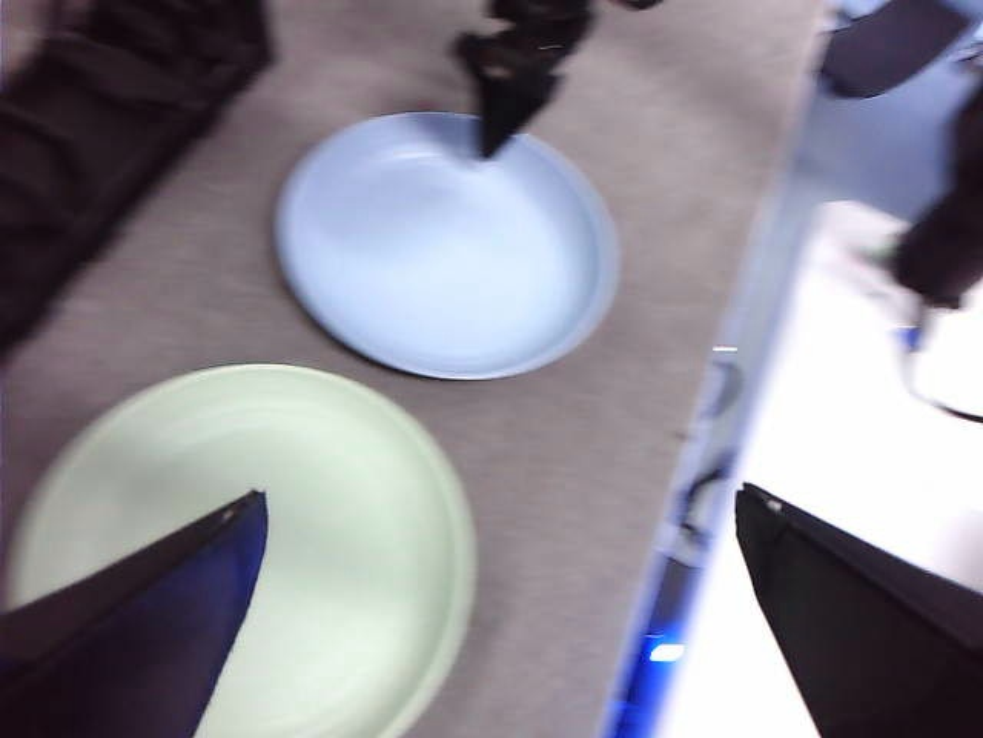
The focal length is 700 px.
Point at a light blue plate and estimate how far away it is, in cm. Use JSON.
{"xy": [455, 265], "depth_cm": 44.4}
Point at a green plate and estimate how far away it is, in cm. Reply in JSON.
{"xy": [357, 621], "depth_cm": 33.9}
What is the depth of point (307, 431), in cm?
37.3
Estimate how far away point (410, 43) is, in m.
0.530
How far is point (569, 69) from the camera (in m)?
0.544
